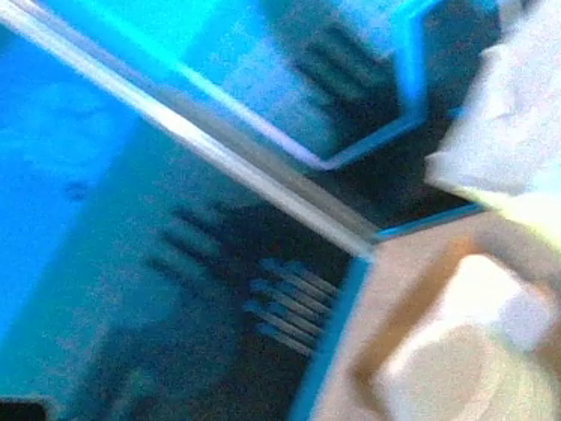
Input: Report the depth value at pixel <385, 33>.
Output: About 0.624 metres.
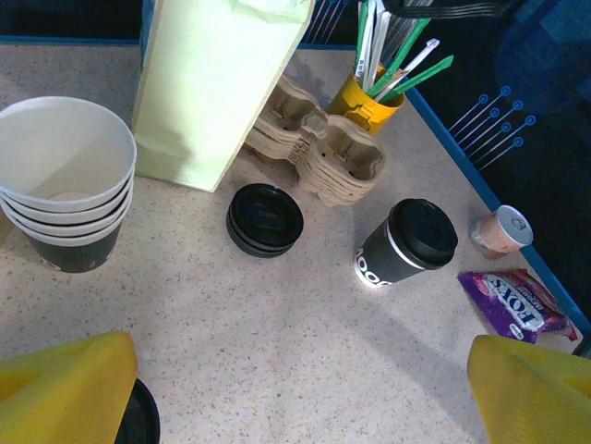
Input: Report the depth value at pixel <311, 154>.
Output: About 0.446 metres.
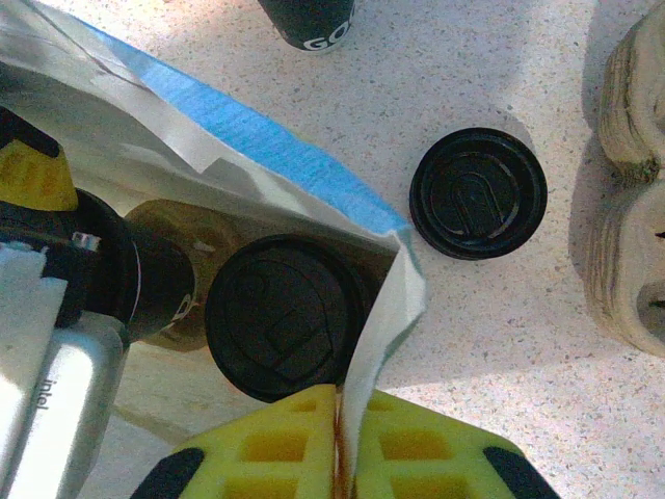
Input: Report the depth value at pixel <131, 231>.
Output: About 0.189 metres.
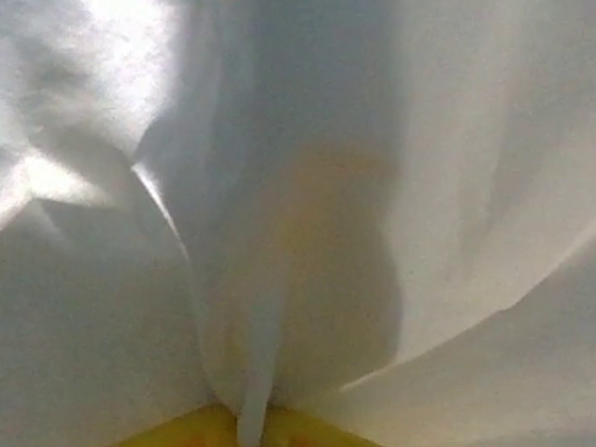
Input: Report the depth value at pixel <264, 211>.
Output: About 0.087 metres.
